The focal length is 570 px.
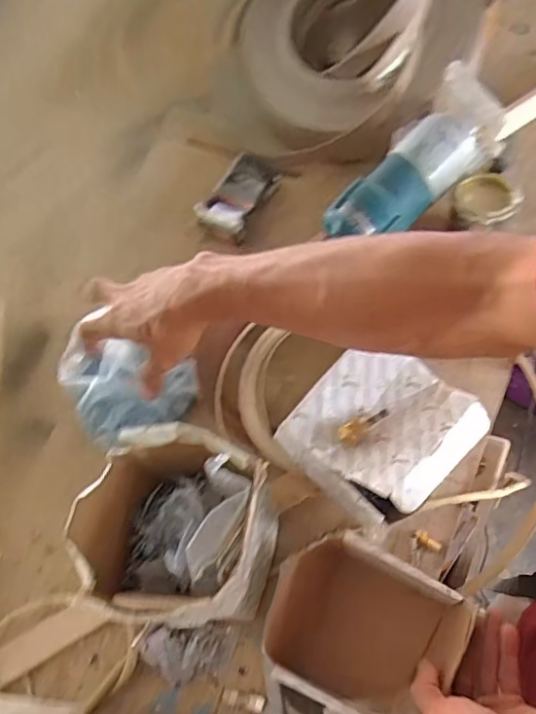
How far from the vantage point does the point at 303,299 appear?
416mm

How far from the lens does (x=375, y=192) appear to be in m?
0.618

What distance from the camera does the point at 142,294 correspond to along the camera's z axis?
1.726 feet

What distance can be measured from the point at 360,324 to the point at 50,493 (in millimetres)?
398

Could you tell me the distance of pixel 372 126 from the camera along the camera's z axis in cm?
71.4

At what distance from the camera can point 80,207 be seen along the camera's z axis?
0.794 metres

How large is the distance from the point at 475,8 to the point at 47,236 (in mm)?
568

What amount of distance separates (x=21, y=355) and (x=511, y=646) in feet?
1.879

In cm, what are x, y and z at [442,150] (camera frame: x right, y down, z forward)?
(19.0, -20.1, 63.3)

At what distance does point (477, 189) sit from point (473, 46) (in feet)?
0.688

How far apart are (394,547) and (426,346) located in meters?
0.229

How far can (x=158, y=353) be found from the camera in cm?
52.5

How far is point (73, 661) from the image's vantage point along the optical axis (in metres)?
0.526

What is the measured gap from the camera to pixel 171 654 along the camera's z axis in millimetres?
499

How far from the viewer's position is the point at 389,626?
49.2 centimetres

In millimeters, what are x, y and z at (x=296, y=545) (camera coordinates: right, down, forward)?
(30, 194, 544)

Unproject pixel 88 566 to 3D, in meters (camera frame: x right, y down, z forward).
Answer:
(-0.138, 0.172, 0.452)
